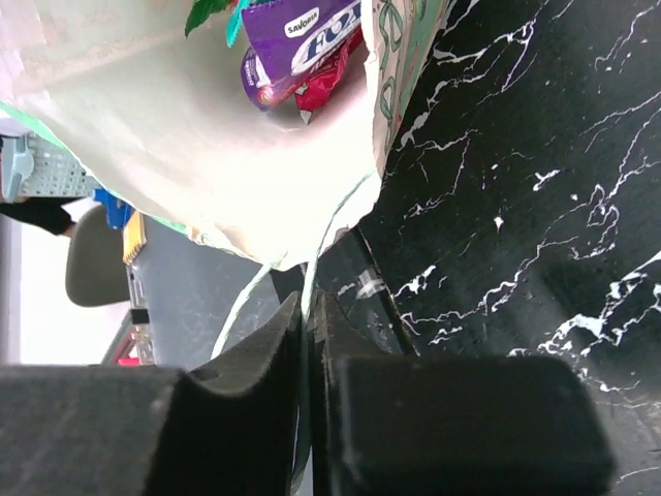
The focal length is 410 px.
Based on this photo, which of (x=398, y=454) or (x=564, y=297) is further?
(x=564, y=297)

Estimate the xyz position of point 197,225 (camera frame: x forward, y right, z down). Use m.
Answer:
(0.207, -0.068, -0.013)

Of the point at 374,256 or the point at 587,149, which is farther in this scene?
the point at 374,256

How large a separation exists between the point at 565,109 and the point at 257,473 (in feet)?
0.774

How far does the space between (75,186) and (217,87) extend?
0.725 metres

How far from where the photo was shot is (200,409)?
0.042m

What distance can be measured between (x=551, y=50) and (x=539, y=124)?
0.136 ft

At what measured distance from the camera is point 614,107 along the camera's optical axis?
0.201 metres

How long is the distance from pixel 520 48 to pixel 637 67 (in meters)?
0.065

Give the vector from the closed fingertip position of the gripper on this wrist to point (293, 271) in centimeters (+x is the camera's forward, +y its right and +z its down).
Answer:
(24.6, -2.8, 0.2)

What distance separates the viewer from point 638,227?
191mm

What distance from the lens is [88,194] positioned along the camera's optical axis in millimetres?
873

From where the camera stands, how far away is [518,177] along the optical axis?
23.6cm

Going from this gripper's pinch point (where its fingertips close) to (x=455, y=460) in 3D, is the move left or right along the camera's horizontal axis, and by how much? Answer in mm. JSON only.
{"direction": "right", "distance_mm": 17}

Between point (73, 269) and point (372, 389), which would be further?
point (73, 269)

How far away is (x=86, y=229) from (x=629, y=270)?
1190 millimetres

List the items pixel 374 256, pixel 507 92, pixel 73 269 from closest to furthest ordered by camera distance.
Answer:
pixel 507 92
pixel 374 256
pixel 73 269

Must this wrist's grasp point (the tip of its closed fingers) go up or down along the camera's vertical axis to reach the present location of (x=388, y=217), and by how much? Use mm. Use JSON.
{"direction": "up", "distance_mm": 43}

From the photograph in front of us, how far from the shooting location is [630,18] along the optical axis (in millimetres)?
198

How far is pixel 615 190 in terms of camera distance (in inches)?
7.83

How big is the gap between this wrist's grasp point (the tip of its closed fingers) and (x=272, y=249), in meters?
0.053

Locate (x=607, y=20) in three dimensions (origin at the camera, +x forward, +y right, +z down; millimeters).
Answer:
(205, 141, -118)

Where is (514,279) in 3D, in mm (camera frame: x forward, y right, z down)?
(234, 106, 16)

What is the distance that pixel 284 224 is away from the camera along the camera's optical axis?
20.7cm

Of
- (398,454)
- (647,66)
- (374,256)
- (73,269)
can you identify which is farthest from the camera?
(73,269)

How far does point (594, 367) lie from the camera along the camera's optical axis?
0.660ft

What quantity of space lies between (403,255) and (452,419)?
0.881 feet
